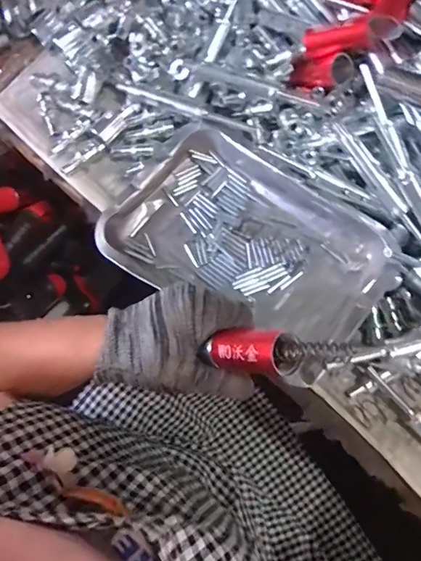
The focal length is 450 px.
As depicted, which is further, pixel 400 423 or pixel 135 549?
pixel 400 423

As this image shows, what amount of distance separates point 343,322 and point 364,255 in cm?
8.1

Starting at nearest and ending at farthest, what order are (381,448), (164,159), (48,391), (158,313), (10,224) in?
(158,313) < (48,391) < (381,448) < (164,159) < (10,224)

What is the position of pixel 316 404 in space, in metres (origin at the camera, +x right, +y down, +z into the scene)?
(0.101, 0.118, 0.431)

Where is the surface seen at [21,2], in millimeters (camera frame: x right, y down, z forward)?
(-220, -324, 524)

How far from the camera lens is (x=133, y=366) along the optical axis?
322mm

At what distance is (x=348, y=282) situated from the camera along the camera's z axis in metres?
0.432

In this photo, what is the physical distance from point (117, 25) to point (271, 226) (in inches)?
11.00

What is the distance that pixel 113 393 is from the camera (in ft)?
1.784

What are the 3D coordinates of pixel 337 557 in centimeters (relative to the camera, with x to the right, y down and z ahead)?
(15.0, 32.8, 53.3)

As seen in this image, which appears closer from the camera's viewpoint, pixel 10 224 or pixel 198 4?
pixel 198 4

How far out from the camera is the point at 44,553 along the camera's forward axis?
207mm

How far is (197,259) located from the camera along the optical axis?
45.4 cm

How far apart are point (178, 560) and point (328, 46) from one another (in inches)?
17.55

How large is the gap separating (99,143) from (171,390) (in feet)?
0.953

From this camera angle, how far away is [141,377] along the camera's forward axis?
323 mm

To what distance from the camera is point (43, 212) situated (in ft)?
1.919

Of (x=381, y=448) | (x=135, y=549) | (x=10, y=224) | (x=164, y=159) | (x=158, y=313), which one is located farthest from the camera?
(x=10, y=224)

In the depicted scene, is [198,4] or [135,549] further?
[198,4]

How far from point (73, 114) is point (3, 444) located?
36.1cm

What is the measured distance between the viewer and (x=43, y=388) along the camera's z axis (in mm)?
366

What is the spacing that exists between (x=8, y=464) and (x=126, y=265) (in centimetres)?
21.0

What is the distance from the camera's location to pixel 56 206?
0.585 meters
